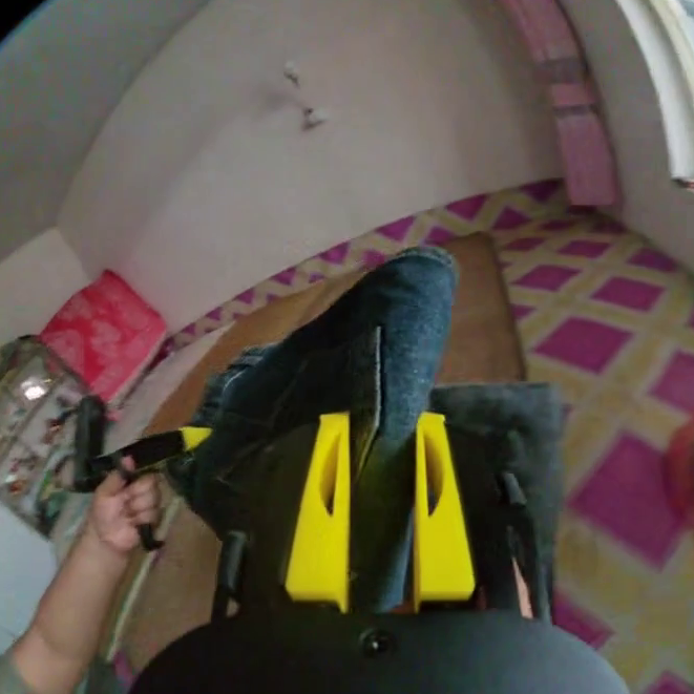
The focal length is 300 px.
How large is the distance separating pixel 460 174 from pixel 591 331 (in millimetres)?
1353

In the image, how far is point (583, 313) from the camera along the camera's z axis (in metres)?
0.631

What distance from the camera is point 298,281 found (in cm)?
225.4

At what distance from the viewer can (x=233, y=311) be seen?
2.623 metres

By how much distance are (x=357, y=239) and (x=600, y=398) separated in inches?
68.84

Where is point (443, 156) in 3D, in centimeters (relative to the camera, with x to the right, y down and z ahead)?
(49.9, -111.6, 150.6)

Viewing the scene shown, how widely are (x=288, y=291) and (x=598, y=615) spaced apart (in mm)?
2403

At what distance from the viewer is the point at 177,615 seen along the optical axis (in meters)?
0.428

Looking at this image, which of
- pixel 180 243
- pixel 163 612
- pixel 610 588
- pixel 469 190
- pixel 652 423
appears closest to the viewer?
pixel 610 588

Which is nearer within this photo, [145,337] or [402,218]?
[402,218]

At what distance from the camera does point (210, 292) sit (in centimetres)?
259.2

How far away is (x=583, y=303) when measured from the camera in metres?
0.662

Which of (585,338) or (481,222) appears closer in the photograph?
(585,338)

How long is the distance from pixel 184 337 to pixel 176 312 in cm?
30.7

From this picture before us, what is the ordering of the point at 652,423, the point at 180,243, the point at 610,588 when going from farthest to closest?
the point at 180,243, the point at 652,423, the point at 610,588

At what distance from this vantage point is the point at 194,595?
18.22 inches

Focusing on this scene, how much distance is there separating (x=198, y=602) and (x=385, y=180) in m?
2.044

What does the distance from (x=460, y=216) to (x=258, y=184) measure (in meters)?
1.331

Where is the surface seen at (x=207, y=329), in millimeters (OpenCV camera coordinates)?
(-1384, -220, 2853)

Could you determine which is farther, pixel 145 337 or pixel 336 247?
pixel 145 337

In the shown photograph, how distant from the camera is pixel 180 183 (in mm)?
2039

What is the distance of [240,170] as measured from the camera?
1888mm

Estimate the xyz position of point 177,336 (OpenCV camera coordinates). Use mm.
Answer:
(-1844, -185, 3049)
